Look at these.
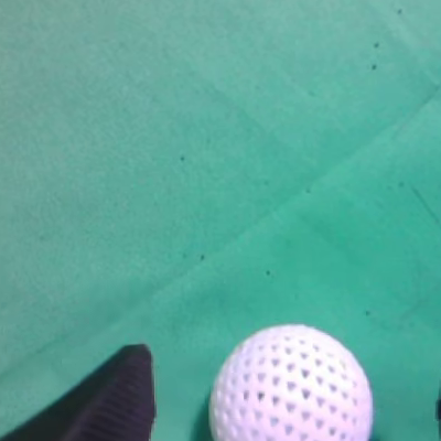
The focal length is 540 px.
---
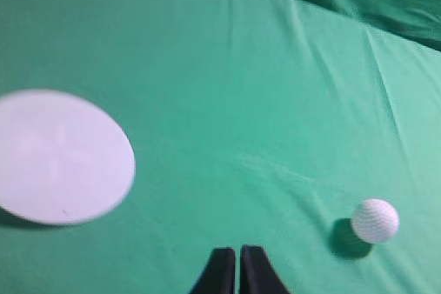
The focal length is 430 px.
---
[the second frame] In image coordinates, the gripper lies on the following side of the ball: left.
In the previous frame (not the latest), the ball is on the right.
